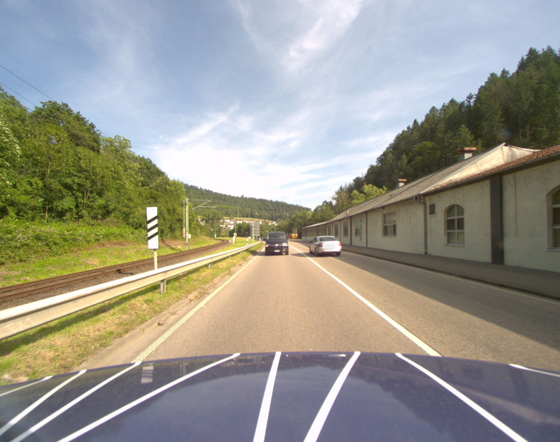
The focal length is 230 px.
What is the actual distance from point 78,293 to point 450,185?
54.6 ft

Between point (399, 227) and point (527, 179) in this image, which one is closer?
point (527, 179)

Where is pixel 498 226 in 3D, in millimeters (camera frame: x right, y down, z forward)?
(9040, 265, 9672)

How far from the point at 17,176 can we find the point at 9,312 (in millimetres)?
36217

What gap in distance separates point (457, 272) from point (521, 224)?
327 centimetres

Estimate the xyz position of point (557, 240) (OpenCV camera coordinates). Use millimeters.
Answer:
(9341, 677, 7855)

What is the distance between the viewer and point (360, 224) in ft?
88.3

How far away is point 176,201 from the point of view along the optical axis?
147 feet

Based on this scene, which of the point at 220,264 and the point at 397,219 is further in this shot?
the point at 397,219

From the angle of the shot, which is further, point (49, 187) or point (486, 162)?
point (49, 187)

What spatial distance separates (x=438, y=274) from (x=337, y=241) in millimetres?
5979

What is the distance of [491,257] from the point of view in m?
10.1

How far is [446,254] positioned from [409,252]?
3.52 meters

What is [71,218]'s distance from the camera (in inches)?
1332

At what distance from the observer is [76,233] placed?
20.5 meters

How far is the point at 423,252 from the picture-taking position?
14.7m

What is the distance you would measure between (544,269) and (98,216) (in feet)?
158

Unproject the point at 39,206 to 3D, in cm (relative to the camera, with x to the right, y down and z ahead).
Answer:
(-2936, -168, 2859)

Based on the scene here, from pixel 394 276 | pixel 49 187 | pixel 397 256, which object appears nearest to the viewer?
pixel 394 276

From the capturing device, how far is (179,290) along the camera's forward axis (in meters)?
6.41

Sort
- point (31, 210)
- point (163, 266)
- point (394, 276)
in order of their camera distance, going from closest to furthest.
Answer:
1. point (394, 276)
2. point (163, 266)
3. point (31, 210)

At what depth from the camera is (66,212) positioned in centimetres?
3730

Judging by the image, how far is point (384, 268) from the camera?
10.4 metres
